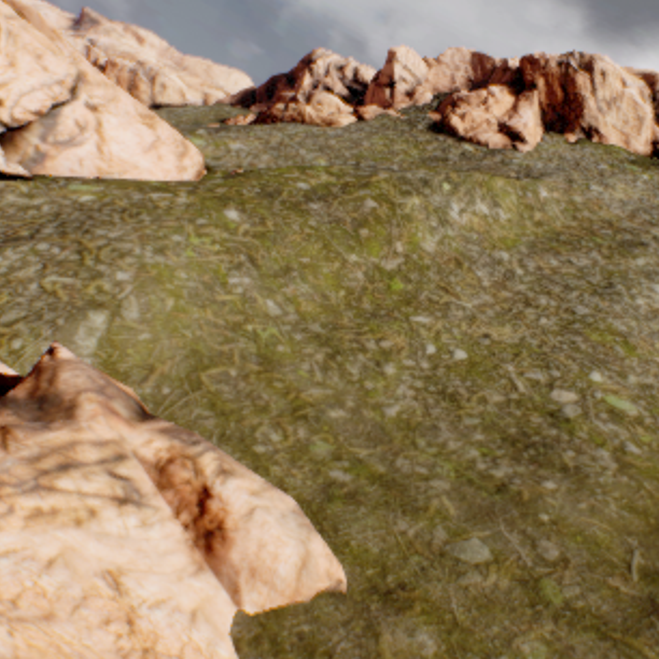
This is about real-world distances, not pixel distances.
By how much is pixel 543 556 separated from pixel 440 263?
24248 millimetres

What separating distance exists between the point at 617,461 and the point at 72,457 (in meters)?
19.3

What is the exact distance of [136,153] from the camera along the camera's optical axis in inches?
1776

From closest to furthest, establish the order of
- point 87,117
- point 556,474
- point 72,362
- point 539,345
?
point 72,362 → point 556,474 → point 539,345 → point 87,117

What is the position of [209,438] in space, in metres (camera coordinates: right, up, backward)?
(-3.84, -3.63, -24.96)

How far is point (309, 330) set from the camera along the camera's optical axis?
109ft

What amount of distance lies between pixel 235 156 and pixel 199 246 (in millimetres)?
33789

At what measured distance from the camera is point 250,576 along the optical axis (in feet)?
58.6

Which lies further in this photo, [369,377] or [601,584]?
[369,377]

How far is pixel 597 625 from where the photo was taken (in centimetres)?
1747

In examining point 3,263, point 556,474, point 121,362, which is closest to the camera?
point 556,474

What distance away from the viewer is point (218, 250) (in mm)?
35088

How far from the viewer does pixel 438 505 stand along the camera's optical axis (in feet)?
74.8

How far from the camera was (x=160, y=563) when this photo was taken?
57.8ft

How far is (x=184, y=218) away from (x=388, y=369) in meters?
13.2

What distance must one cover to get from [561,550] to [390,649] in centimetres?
695

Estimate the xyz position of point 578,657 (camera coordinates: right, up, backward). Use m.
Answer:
(6.05, -7.91, -16.32)

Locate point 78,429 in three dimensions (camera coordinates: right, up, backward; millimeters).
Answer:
(-6268, -2517, -19582)

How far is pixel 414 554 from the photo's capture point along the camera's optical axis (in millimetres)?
20260

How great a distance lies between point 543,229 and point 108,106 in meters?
31.2

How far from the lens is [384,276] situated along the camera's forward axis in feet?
129

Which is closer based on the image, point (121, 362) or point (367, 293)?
point (121, 362)

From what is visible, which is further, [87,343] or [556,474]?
[87,343]
